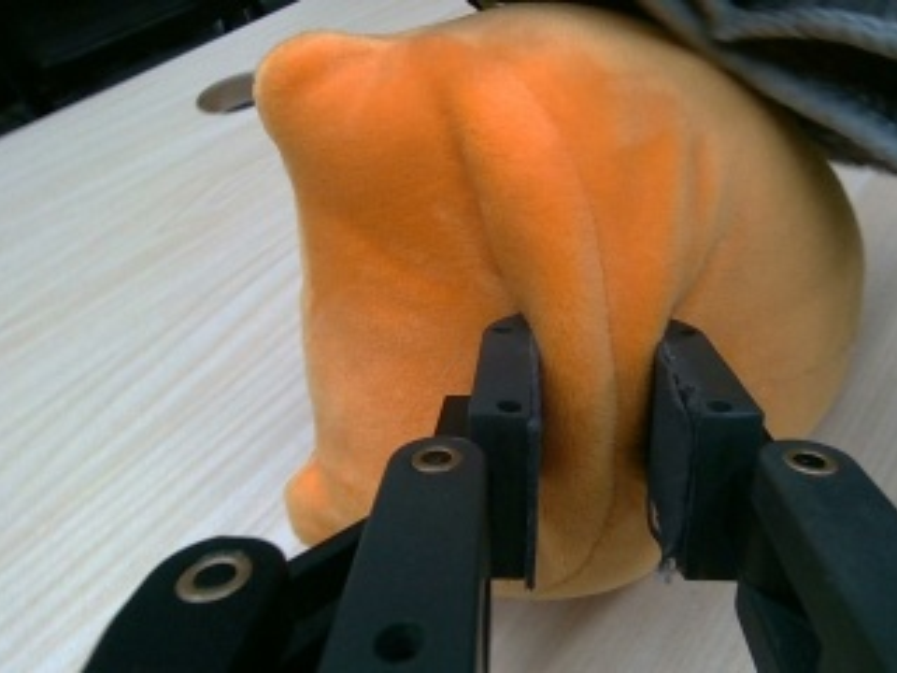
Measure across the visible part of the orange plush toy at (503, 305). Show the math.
Physical span ≈ 13.2 cm
Endpoints: (304, 321), (860, 279)
Apparent span = √((860 - 304)² + (321 - 279)²) = 558 px
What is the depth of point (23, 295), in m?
0.254
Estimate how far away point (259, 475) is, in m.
0.188
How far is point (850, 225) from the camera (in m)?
0.150
